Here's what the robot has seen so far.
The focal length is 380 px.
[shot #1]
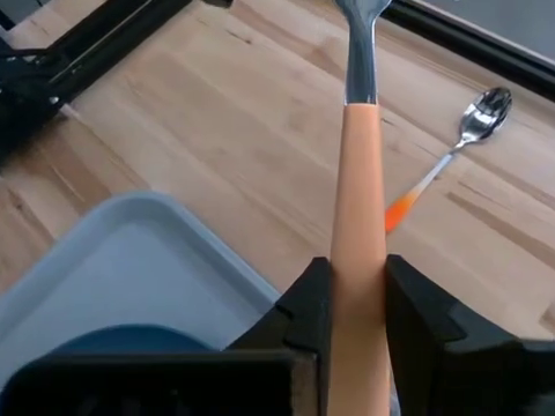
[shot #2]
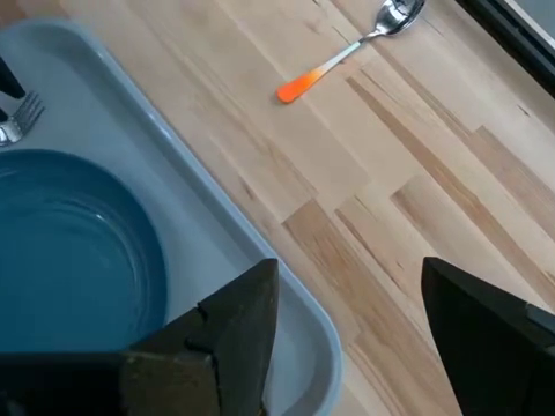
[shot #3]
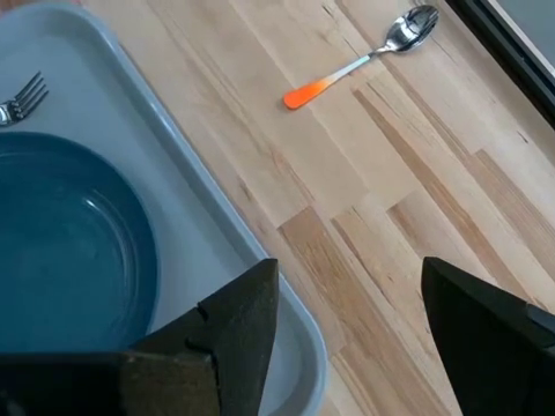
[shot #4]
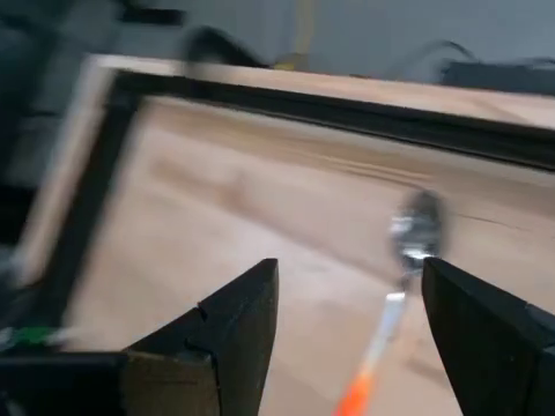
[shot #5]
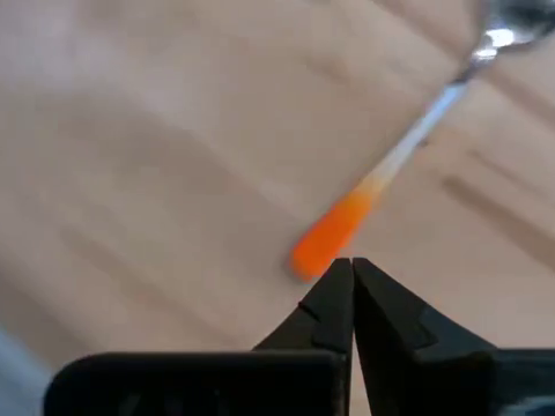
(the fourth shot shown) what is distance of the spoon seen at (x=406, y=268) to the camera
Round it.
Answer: Roughly 10 in from the viewpoint.
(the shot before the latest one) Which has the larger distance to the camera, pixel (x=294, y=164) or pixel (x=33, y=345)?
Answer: Pixel (x=33, y=345) is more distant.
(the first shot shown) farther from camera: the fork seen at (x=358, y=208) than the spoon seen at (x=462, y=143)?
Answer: No.
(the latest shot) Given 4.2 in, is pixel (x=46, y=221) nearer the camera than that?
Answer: No.
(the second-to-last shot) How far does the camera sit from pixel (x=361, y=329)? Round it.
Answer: Somewhere near 10 in.
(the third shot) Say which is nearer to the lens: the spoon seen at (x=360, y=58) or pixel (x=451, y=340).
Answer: pixel (x=451, y=340)
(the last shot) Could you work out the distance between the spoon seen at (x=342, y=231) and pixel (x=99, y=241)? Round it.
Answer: They're about 4 in apart.
